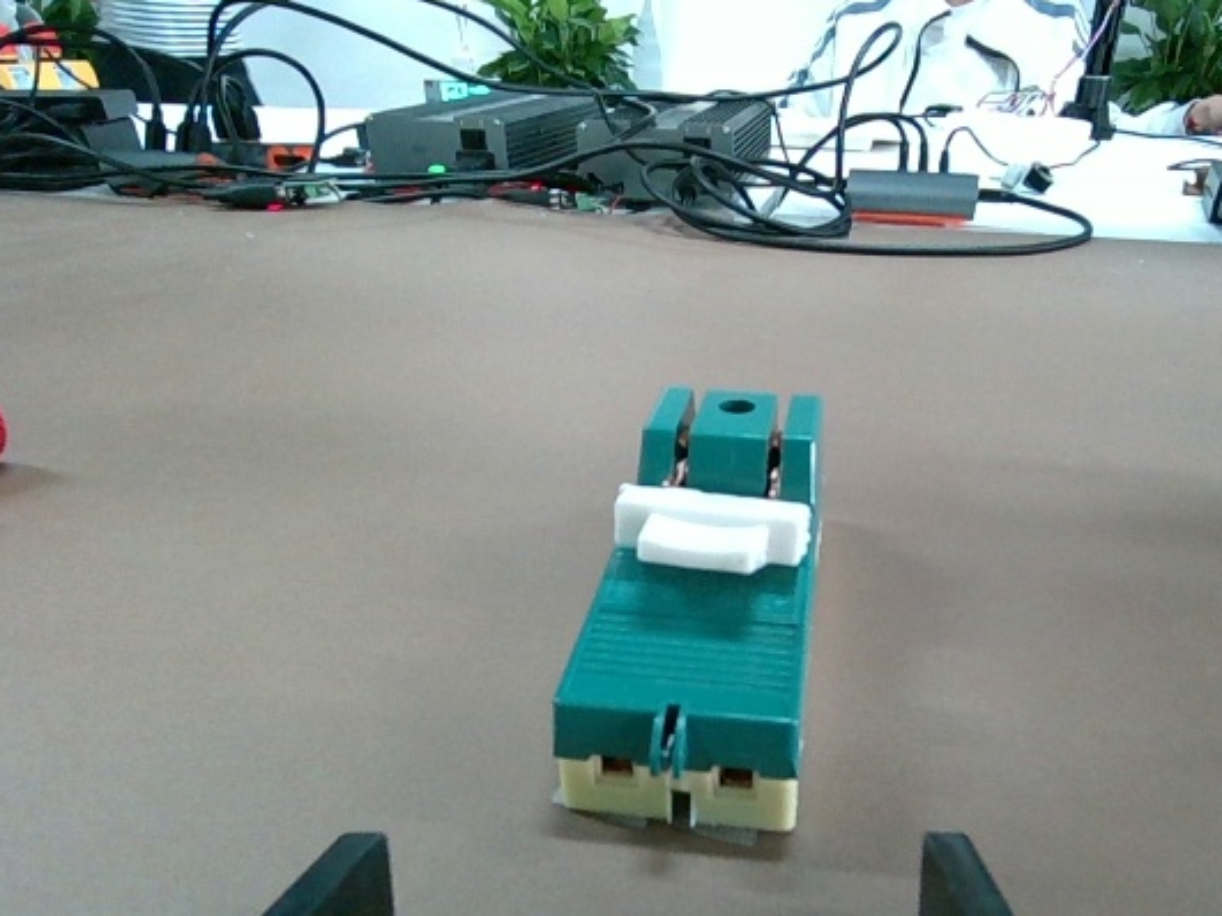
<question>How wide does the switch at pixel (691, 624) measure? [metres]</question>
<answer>0.044 metres</answer>
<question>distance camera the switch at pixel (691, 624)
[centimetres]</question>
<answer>17.3 centimetres</answer>
